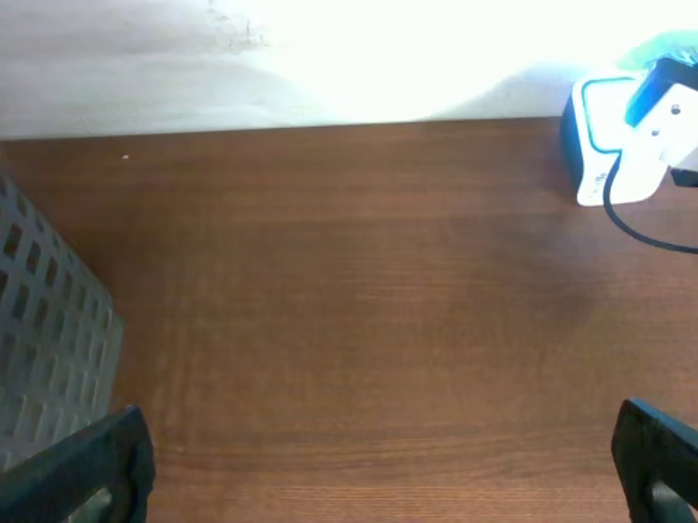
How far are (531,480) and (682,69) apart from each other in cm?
34.3

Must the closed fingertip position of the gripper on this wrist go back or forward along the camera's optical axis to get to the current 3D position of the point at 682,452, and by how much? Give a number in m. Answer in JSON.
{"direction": "back", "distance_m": 0.026}

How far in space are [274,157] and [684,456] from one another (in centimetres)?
58.9

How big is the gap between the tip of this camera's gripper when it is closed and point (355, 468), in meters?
0.361

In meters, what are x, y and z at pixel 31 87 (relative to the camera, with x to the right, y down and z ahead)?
(-0.392, -0.215, 0.613)

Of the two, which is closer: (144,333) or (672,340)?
(672,340)

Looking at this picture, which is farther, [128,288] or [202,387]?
[128,288]

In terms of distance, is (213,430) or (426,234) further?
(426,234)

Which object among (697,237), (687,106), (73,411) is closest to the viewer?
(687,106)

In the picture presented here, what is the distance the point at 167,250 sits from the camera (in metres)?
0.564

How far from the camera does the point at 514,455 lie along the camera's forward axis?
16.14 inches

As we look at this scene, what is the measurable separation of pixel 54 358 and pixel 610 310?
505 mm

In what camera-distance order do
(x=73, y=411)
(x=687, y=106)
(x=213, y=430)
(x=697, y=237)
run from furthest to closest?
(x=697, y=237)
(x=213, y=430)
(x=73, y=411)
(x=687, y=106)

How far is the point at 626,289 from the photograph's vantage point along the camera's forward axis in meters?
0.471

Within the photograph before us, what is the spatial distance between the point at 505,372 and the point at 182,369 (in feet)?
1.055

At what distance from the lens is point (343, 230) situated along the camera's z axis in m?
0.548

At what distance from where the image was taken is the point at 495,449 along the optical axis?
1.359 feet

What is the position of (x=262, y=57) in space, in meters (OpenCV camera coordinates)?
(-0.098, -0.235, 0.550)

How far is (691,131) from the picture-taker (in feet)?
0.945

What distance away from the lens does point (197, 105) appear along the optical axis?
2.032 ft

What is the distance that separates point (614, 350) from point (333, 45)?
17.27 inches

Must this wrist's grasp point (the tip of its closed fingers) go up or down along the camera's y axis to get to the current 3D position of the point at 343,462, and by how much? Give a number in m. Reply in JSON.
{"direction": "down", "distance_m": 0.148}

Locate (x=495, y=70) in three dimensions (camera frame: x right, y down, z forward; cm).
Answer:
(17.2, -22.5, 54.1)

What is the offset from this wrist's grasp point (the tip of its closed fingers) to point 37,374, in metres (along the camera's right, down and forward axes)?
(-0.237, 0.050, 0.271)

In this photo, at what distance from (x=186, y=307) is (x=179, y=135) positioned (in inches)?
10.19

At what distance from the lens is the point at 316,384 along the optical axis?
465 mm

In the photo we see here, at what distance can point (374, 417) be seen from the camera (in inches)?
17.43
